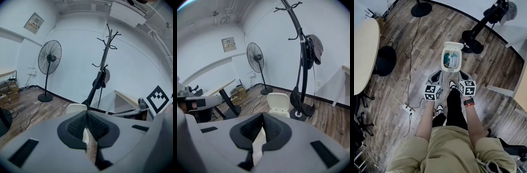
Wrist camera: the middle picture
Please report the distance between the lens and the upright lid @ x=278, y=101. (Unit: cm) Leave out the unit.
43.1
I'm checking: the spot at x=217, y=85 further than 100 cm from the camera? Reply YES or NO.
YES
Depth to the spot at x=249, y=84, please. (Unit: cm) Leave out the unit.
223.8
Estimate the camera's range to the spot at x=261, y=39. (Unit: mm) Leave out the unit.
1193
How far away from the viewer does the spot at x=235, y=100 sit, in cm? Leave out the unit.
156.6
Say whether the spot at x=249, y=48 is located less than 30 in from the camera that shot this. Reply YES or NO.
NO
